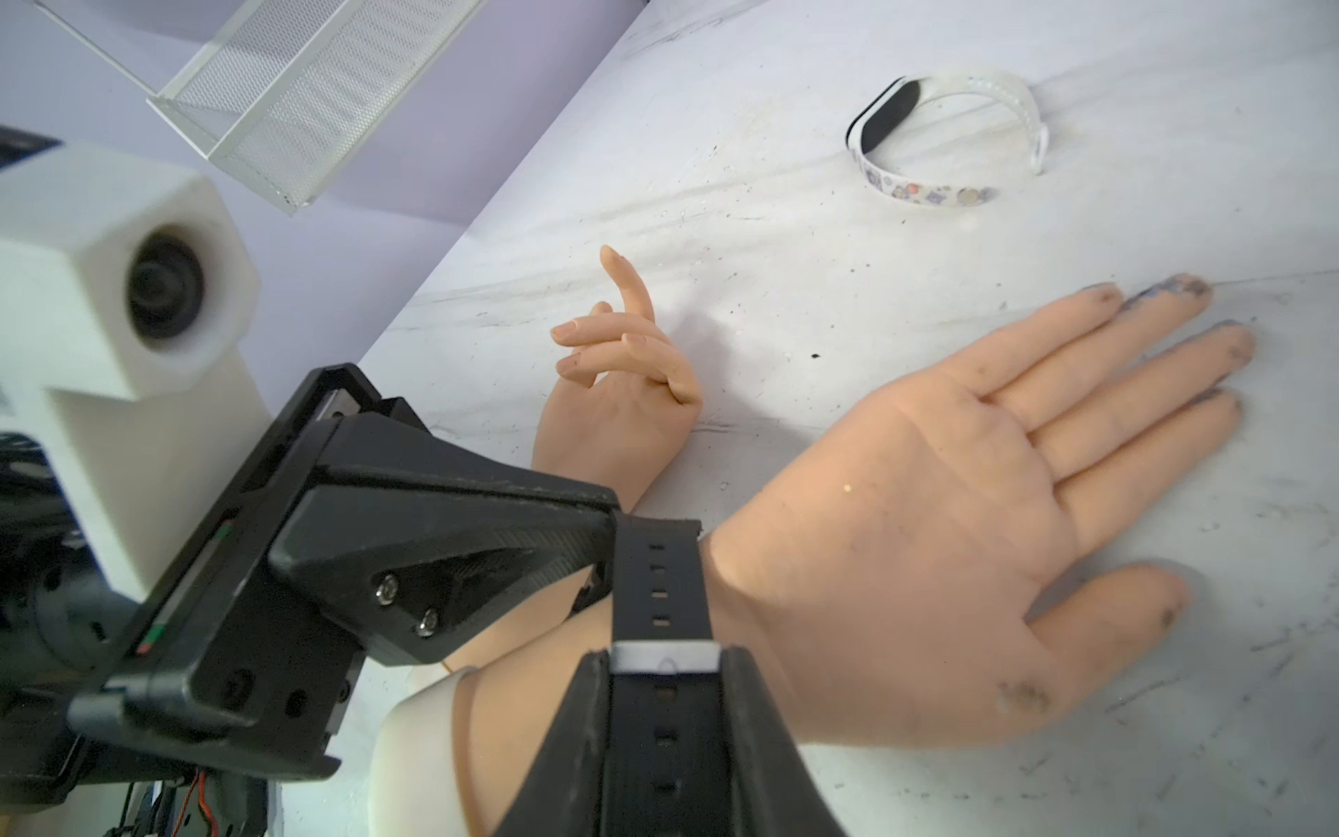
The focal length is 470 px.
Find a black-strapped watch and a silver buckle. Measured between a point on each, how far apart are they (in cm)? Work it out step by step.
Black-strapped watch: at (659, 580), depth ~ 10.0 cm
Silver buckle: at (662, 656), depth ~ 8.5 cm
Difference across the image ~ 0.8 cm
Depth difference = 10.0 - 8.5 = 1.5 cm
Straight-line distance = sqrt(difference across the image**2 + depth difference**2) = sqrt(0.8**2 + 1.5**2) = 1.7 cm
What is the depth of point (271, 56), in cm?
40.8
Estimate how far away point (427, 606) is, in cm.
13.7
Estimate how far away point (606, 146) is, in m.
0.454
